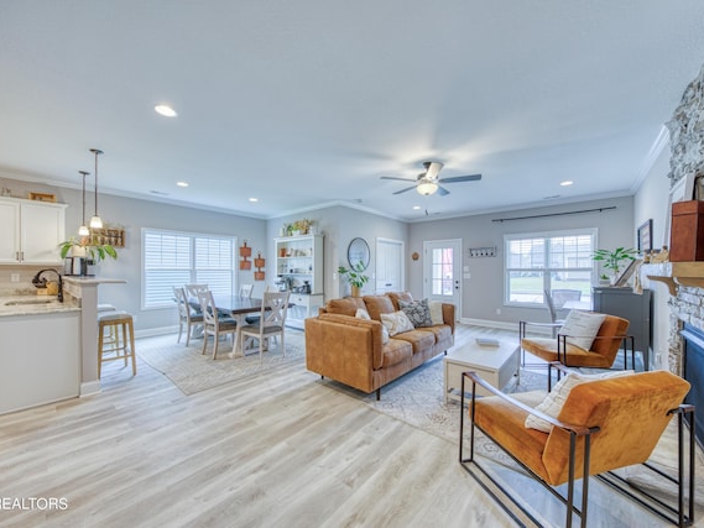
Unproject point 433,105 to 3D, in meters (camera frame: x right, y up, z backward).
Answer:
(0.67, 1.29, -2.44)

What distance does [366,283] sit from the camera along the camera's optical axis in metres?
6.48

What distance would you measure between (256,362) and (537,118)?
422cm

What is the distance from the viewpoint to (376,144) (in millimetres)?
3182

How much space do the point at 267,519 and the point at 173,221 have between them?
225 inches

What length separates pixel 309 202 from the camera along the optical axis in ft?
19.5

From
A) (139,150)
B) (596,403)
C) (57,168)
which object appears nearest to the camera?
(596,403)

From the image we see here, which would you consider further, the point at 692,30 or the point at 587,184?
the point at 587,184

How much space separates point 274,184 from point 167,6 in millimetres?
3209

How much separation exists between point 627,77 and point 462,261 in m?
5.14

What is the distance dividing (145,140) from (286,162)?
58.2 inches

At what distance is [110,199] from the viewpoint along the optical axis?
5.15m

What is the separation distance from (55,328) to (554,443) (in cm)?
422

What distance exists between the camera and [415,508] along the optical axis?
1.71 m

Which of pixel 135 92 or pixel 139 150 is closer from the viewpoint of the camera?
pixel 135 92

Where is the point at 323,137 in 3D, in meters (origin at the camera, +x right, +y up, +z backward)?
(-0.29, 1.30, -3.07)

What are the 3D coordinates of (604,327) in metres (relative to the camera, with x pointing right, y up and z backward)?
(2.74, -0.68, -3.24)

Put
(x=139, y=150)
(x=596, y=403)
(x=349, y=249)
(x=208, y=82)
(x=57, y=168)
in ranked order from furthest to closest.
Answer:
(x=349, y=249)
(x=57, y=168)
(x=139, y=150)
(x=208, y=82)
(x=596, y=403)

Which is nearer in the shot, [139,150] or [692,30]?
[692,30]

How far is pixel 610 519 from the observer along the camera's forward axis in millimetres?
1618

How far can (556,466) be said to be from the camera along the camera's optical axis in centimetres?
141

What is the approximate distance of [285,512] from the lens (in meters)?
1.69

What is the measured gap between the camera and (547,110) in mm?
2507
